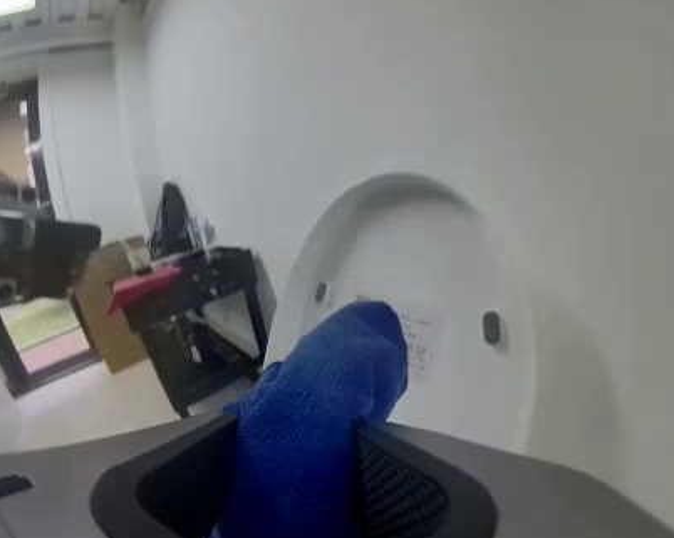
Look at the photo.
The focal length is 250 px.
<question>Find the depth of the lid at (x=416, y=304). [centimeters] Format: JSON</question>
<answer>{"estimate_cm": 34.1}</answer>
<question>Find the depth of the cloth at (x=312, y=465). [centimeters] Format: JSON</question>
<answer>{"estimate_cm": 8.0}</answer>
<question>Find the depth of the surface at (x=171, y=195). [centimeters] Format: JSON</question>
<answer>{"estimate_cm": 119.0}</answer>
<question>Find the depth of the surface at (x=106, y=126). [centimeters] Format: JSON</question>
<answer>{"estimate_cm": 114.8}</answer>
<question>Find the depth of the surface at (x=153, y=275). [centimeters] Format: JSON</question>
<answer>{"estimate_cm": 67.6}</answer>
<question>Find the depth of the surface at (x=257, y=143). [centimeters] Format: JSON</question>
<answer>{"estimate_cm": 70.1}</answer>
